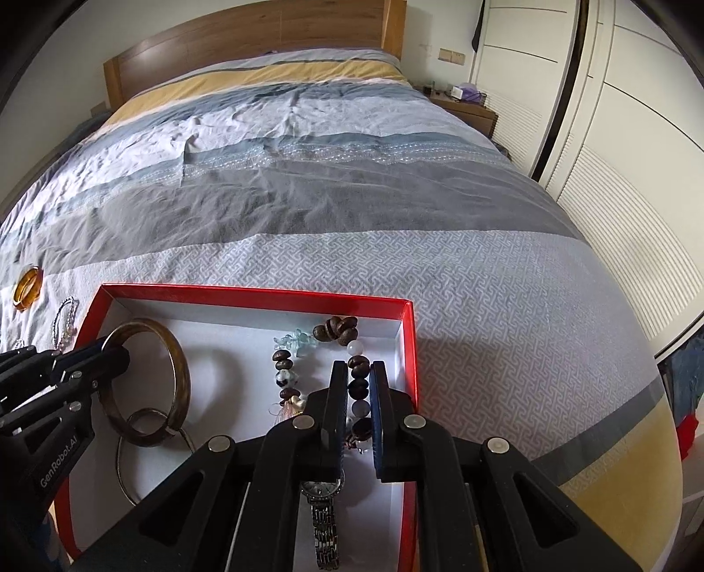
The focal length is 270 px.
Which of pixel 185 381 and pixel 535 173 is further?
pixel 535 173

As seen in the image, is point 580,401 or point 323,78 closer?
point 580,401

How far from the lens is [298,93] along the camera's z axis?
0.599 m

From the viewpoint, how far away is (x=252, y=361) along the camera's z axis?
5.44 inches

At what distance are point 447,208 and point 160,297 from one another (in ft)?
0.798

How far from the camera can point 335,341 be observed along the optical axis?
14.7 cm

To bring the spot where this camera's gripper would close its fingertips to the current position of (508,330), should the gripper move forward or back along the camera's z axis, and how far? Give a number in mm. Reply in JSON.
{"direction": "forward", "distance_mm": 29}

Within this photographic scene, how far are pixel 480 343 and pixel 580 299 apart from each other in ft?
0.421

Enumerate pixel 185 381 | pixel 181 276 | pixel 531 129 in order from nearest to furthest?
pixel 185 381 → pixel 181 276 → pixel 531 129

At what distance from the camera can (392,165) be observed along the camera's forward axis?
295mm

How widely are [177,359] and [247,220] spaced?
13.0 centimetres

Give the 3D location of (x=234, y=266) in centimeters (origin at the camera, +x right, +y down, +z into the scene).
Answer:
(-8.7, -2.3, 17.6)

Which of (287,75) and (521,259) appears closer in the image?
(521,259)

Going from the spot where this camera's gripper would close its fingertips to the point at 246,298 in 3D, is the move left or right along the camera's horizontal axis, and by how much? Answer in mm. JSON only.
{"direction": "left", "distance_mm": 57}

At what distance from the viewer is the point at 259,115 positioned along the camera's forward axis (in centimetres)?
44.1

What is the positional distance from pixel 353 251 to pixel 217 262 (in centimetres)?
10.1

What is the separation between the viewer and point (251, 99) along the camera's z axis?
556 millimetres

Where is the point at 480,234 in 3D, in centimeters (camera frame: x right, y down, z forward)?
(10.6, -5.7, 21.6)

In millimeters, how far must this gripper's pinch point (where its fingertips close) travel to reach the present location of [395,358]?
21

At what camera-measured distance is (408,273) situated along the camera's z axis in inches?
7.10

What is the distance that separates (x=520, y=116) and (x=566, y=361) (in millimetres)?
1376

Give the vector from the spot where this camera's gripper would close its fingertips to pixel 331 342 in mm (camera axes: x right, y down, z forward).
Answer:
(-16, -13, 17)

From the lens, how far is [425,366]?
142 mm

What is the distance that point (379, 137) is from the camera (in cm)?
36.1

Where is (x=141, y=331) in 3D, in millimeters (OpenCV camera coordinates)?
(-134, 20, 128)

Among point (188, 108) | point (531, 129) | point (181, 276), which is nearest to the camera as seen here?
point (181, 276)

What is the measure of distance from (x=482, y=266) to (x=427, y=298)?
0.061 m
